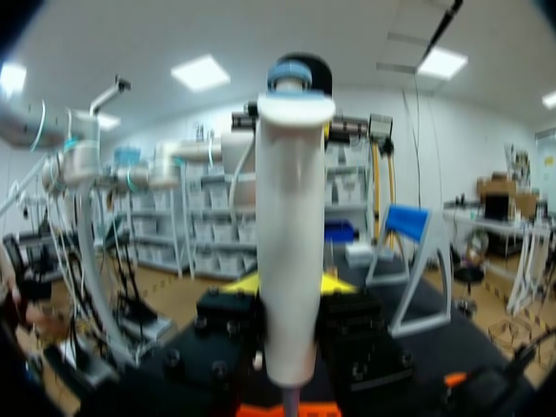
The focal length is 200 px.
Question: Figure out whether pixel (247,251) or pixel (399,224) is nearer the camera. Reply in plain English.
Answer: Looking at pixel (399,224) and pixel (247,251), what sits nearer the lens is pixel (399,224).

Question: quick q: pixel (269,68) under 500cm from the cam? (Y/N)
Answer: Y

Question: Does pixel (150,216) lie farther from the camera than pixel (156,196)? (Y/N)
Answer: Y

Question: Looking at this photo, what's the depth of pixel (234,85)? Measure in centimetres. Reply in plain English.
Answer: The depth at pixel (234,85) is 239cm.

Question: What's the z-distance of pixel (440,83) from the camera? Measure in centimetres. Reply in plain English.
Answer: The estimated depth of pixel (440,83) from the camera is 179cm.

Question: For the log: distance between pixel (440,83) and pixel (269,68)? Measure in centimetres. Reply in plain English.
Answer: distance from pixel (440,83) to pixel (269,68) is roughly 252cm

